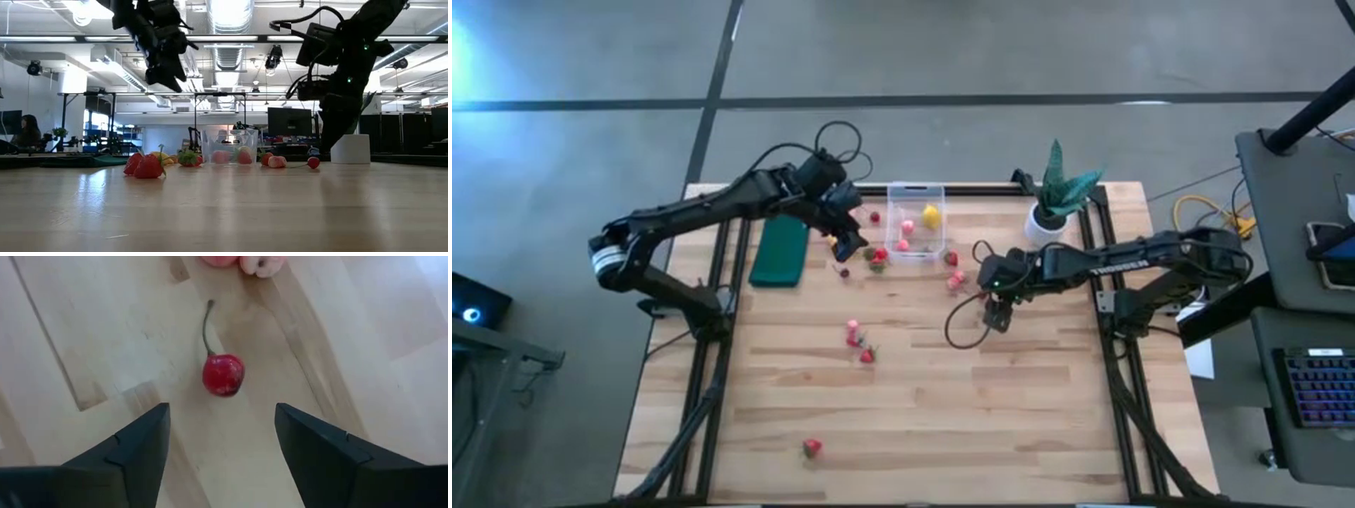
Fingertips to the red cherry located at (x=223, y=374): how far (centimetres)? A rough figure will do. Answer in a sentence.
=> I estimate 2 cm.
